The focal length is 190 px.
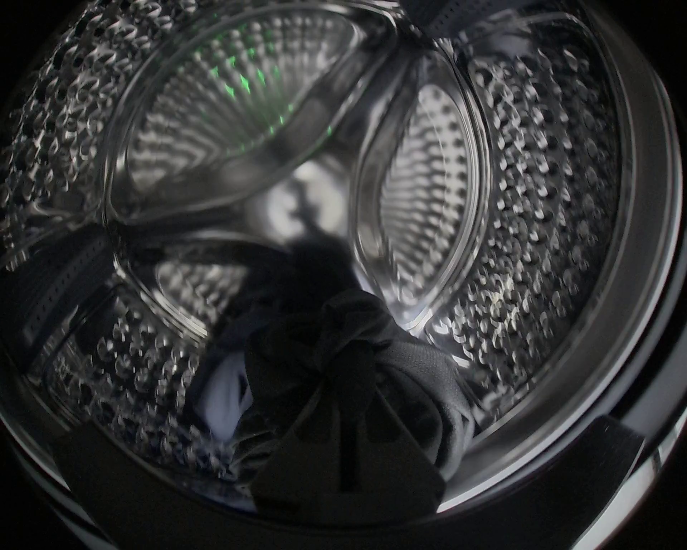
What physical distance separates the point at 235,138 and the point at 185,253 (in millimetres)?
132

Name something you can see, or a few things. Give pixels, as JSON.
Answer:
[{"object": "bunched dark garment", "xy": [321, 337]}, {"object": "drum", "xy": [544, 214]}]

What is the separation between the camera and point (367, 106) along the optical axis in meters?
0.129

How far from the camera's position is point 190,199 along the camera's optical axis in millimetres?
139

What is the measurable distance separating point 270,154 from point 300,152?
0.084 ft

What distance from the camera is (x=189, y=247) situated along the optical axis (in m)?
0.164

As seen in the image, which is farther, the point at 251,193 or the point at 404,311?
the point at 404,311

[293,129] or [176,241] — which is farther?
[176,241]

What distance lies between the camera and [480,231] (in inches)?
9.18

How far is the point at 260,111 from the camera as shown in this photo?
4.54 inches

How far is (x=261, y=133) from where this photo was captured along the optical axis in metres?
0.123

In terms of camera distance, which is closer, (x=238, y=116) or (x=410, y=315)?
(x=238, y=116)

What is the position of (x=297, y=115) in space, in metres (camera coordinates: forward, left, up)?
(0.122, 0.038, 0.131)

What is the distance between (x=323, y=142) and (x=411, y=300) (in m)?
0.250

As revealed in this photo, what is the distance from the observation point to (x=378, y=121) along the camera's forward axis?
0.139m

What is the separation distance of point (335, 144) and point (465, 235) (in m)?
0.222

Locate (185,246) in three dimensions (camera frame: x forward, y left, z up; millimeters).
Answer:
(162, 171, 30)

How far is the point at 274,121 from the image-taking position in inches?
4.74
